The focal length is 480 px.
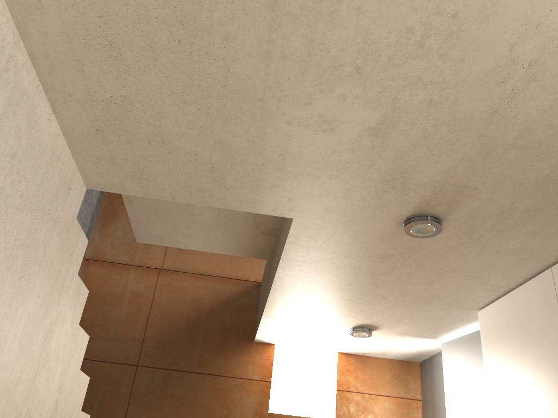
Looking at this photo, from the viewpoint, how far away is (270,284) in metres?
3.36

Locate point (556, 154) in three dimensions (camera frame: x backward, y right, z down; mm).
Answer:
(-1749, 1005, -198)

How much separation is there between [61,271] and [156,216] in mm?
1050

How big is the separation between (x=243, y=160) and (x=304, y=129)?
329 mm

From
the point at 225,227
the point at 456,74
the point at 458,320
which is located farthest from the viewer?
the point at 458,320

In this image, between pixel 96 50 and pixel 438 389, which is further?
pixel 438 389

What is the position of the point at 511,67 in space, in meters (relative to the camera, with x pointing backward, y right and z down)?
(-1.42, 0.69, -0.42)

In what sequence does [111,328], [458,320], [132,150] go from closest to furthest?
[132,150] → [458,320] → [111,328]

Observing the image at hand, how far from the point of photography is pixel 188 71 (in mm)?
1564

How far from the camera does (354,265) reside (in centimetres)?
279

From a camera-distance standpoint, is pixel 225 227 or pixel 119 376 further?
pixel 119 376

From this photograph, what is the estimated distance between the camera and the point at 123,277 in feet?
15.3

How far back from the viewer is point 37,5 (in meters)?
1.39

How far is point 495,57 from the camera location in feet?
4.59

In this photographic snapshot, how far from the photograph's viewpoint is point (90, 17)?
141cm

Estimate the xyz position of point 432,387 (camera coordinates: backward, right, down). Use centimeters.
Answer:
(-427, 135, 158)

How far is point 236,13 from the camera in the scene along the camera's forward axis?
4.43ft

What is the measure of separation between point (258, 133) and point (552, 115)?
999 mm

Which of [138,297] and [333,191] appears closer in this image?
[333,191]

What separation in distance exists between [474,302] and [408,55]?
217 centimetres

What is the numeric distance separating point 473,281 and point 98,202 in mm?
3825

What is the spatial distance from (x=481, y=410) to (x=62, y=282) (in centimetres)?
280

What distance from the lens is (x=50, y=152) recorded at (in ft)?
6.05
